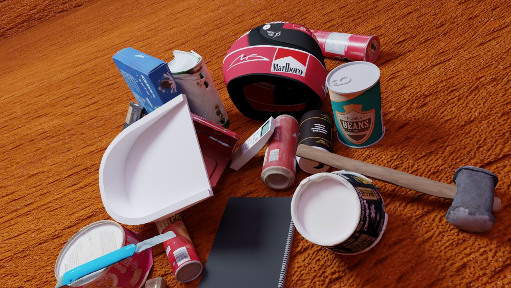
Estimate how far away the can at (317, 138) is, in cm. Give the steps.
Edges: (318, 110), (312, 174)
True size across the view ~ 13.2 cm
Apparent size = sqrt((318 - 312)**2 + (174 - 110)**2) = 64 px
Focal length ~ 370 px
Depth = focal length * true size / apparent size = 370 * 13.2 / 64 = 76.3 cm
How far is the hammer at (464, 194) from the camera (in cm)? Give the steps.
Edges: (302, 144), (491, 228)
True size across the view ~ 35.0 cm
Apparent size = sqrt((491 - 302)**2 + (228 - 144)**2) = 207 px
Depth = focal length * true size / apparent size = 370 * 35.0 / 207 = 62.6 cm
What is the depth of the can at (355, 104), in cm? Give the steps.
Edges: (351, 61), (359, 148)
True size across the view ~ 17.5 cm
Apparent size = sqrt((359 - 351)**2 + (148 - 61)**2) = 87 px
Depth = focal length * true size / apparent size = 370 * 17.5 / 87 = 74.4 cm
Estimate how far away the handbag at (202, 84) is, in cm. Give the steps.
Edges: (179, 50), (216, 124)
True size across the view ~ 20.5 cm
Apparent size = sqrt((216 - 179)**2 + (124 - 50)**2) = 83 px
Depth = focal length * true size / apparent size = 370 * 20.5 / 83 = 91.4 cm
